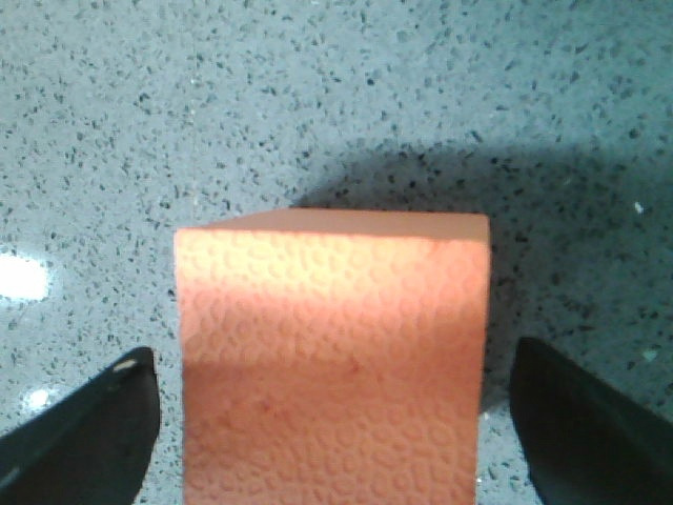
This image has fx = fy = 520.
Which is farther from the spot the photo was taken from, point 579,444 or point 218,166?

point 218,166

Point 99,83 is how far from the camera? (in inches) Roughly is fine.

7 in

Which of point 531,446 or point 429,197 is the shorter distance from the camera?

point 531,446

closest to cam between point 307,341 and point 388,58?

point 307,341

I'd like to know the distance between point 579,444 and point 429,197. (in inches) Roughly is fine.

3 in

